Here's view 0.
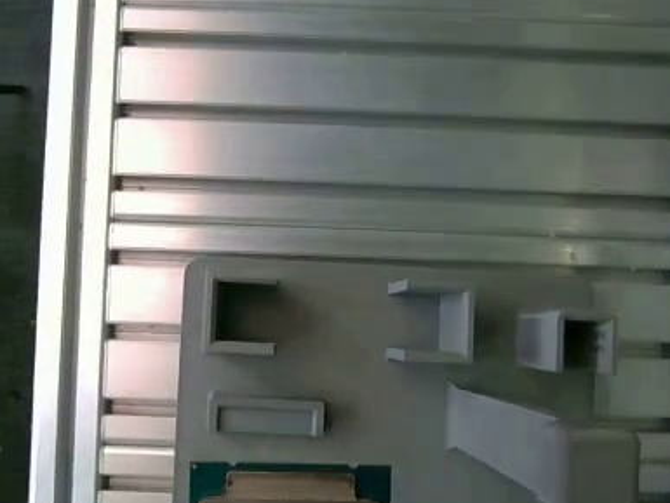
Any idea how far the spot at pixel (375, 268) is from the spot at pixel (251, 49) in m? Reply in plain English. My estimate is 0.137 m.
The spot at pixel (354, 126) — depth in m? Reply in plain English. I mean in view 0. Around 0.383 m.
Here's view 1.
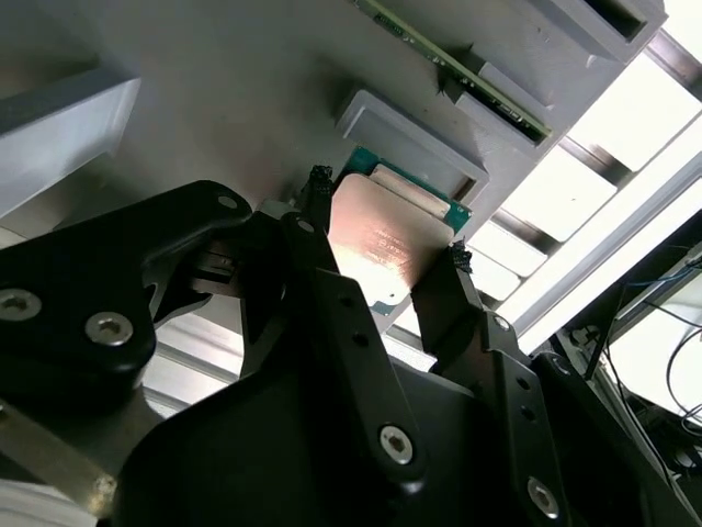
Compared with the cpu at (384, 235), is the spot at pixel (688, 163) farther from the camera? yep
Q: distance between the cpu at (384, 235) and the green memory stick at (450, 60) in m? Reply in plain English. Around 0.055 m.
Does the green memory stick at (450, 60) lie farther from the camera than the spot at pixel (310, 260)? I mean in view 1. yep
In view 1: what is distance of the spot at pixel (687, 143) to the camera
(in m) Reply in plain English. Close to 0.168 m.
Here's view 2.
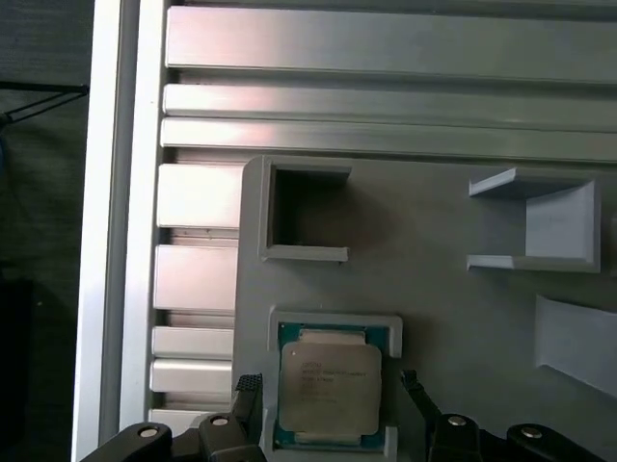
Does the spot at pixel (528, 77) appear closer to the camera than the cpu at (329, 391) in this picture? nope
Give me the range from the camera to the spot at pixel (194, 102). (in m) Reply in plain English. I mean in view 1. 0.158 m, roughly.
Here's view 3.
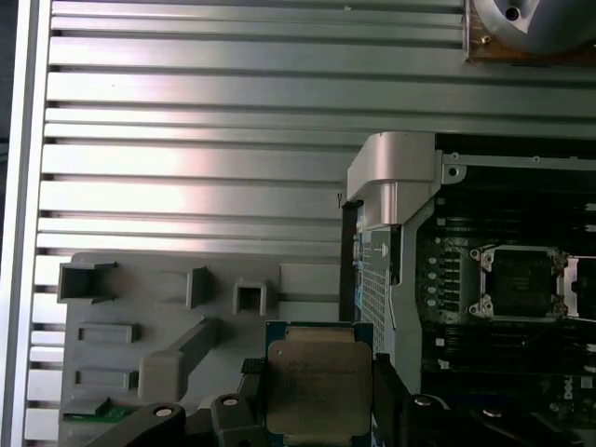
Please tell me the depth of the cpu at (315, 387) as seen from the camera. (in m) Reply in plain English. 0.149 m or so.
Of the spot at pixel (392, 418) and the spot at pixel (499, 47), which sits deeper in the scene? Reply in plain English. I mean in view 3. The spot at pixel (499, 47) lies farther out.
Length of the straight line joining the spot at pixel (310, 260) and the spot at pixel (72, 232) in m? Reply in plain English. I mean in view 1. Around 0.046 m, point to point.
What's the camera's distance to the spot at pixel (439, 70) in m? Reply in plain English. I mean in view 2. Approximately 0.188 m.
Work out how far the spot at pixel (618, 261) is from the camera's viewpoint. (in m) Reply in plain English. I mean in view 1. 0.199 m, roughly.
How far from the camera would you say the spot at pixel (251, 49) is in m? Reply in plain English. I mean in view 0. It's 0.381 m away.
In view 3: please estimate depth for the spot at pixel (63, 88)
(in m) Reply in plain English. 0.400 m, roughly.
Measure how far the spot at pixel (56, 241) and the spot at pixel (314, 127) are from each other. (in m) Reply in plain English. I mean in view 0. About 0.151 m.
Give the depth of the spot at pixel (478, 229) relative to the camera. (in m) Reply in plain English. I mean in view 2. Close to 0.179 m.
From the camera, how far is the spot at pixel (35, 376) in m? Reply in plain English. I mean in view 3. It's roughly 0.383 m from the lens.
